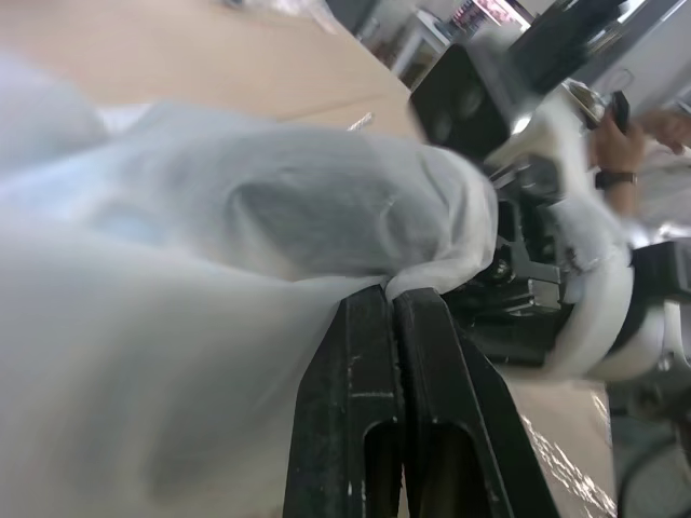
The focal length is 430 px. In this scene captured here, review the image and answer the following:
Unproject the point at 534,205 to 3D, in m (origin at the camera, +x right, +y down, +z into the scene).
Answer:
(0.056, -0.016, 0.127)

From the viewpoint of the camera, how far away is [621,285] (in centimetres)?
11.6

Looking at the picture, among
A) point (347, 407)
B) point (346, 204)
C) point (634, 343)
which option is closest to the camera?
point (347, 407)

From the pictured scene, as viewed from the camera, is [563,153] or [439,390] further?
[563,153]

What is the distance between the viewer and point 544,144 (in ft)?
0.409

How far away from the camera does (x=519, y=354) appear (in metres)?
0.112

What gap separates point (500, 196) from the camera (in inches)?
5.18

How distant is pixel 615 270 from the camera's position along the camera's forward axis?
0.380 feet

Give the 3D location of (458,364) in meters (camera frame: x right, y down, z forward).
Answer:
(0.017, 0.016, 0.065)

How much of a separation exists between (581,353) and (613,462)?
0.846 ft

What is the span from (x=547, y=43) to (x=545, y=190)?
0.131 feet

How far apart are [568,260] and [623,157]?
35.80 inches

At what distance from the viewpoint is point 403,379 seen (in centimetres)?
6.7

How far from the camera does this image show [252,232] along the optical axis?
0.341 feet

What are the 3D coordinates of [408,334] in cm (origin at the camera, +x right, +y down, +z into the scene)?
(1.0, 1.2, 7.2)

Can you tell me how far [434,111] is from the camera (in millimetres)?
126

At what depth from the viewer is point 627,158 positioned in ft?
2.798

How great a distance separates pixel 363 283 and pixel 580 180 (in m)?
0.078

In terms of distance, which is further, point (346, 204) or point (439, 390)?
point (346, 204)

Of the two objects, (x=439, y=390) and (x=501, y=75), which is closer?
(x=439, y=390)

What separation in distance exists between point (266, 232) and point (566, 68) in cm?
8.2

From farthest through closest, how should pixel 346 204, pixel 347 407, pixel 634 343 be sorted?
pixel 634 343 > pixel 346 204 > pixel 347 407

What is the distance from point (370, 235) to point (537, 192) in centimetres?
6.1
